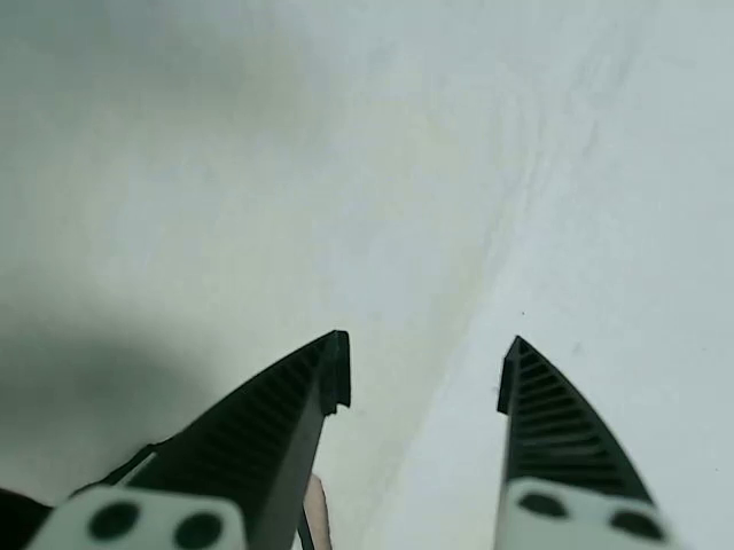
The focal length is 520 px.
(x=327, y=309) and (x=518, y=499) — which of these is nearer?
(x=518, y=499)

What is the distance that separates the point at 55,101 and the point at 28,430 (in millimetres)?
142

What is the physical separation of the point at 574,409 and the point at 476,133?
144 millimetres

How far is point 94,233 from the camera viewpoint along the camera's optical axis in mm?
213

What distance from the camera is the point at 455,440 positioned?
9.69 inches

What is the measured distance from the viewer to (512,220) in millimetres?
226

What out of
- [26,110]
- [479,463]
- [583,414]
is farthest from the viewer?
[479,463]

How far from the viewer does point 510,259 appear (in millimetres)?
230

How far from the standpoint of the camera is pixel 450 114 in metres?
0.21

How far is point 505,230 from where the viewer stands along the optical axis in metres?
0.23

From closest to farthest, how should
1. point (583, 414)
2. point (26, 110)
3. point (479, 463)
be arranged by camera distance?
point (583, 414), point (26, 110), point (479, 463)

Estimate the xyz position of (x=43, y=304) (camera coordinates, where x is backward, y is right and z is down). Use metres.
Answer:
(-0.217, -0.140, 0.012)

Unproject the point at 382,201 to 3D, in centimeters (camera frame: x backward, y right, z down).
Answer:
(-22.0, 0.2, -3.2)

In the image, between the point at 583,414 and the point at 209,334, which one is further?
the point at 209,334

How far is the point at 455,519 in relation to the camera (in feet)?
0.84

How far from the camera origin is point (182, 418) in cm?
23.5

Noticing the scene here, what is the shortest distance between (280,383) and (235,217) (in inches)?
4.79

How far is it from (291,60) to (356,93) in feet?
0.09

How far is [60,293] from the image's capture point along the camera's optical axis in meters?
0.22

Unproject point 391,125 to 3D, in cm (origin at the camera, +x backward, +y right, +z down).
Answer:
(-21.3, 0.6, -6.2)

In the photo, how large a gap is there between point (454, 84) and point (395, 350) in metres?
0.12

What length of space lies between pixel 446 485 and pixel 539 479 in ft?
0.60
